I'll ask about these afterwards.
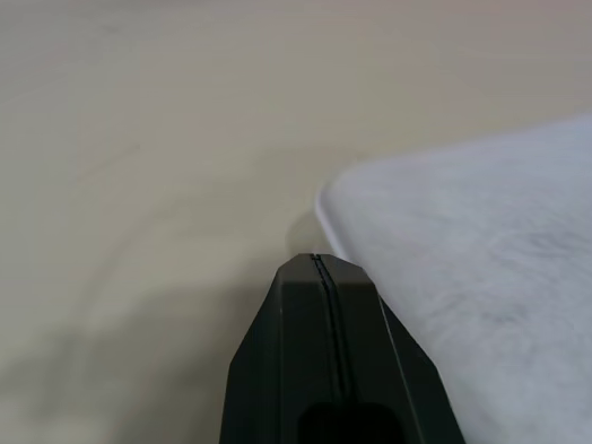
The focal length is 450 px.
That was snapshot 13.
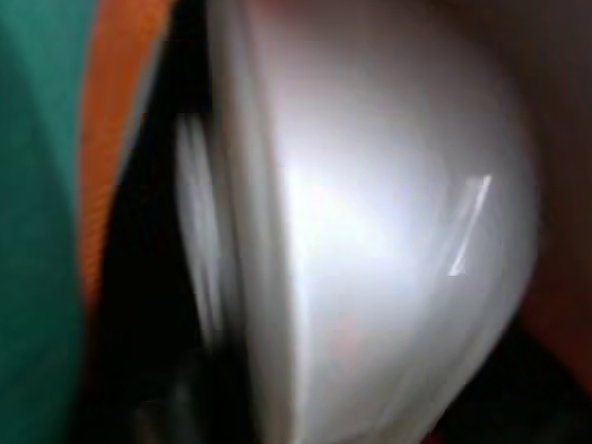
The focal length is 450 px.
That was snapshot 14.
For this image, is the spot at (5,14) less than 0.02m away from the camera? Nope.
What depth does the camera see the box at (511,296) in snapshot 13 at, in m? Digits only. 0.096
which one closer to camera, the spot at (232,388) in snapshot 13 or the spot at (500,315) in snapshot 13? spot at (232,388) in snapshot 13
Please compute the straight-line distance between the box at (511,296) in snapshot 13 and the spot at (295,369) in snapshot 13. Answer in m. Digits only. 0.060
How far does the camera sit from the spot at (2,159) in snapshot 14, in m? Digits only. 0.046
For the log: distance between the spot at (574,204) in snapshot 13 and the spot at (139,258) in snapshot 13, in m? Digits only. 0.129
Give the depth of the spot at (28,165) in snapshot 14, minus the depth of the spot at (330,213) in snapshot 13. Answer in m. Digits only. -0.080
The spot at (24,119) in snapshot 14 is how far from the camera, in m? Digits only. 0.048
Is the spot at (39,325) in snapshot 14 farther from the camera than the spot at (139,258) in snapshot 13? Nope.
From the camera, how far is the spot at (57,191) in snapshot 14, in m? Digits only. 0.052
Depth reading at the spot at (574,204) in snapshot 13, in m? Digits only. 0.121
